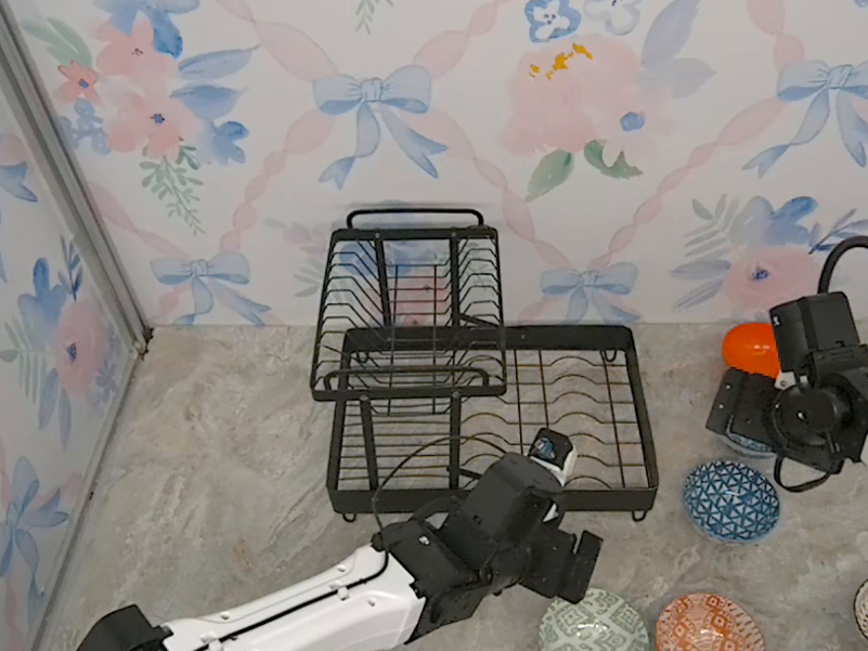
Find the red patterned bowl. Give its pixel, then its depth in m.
(711, 648), 0.904 m
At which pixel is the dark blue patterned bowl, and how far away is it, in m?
(729, 503), 1.022 m
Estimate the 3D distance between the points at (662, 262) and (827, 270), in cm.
43.2
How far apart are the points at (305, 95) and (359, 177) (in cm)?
12.6
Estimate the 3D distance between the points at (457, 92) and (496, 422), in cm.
42.2
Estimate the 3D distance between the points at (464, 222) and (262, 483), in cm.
42.5
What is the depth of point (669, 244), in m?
1.143
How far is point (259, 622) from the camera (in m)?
0.497
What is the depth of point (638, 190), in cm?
107.6
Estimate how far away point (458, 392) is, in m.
0.835
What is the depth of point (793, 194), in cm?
107.5
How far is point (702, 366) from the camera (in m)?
1.185
